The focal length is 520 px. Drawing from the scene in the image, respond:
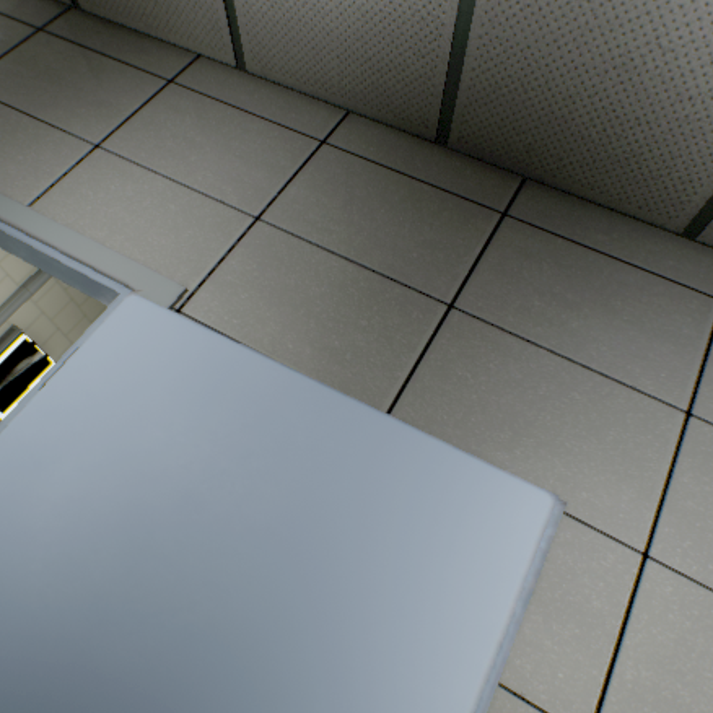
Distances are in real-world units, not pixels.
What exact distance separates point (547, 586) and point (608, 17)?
163cm

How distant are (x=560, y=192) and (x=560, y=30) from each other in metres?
0.60

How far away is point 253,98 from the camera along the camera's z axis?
2.35m

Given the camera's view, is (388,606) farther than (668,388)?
No

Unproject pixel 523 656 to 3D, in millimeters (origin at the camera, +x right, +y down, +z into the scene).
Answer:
(425, 770, 1316)

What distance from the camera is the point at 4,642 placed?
119 cm

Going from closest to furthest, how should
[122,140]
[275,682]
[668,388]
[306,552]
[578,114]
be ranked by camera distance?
[275,682], [306,552], [668,388], [578,114], [122,140]

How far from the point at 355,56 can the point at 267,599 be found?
195 cm

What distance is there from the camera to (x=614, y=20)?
156cm

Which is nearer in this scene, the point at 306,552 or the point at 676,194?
the point at 306,552

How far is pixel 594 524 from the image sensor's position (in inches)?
58.2

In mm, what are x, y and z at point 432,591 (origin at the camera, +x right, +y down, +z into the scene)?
(174, 547, 1193)

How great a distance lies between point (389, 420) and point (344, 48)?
60.0 inches

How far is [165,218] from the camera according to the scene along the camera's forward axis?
2.01 m

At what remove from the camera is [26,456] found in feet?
4.71

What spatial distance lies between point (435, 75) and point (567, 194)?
682 millimetres

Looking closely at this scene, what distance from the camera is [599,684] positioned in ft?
4.23

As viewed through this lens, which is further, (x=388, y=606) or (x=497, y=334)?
(x=497, y=334)

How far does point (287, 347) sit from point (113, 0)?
2020 millimetres

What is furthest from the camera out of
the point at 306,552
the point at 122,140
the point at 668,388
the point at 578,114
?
the point at 122,140

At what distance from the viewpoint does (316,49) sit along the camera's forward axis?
213cm

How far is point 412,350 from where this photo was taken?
5.72ft

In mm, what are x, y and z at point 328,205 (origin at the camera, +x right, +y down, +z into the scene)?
(-114, -583, 2050)
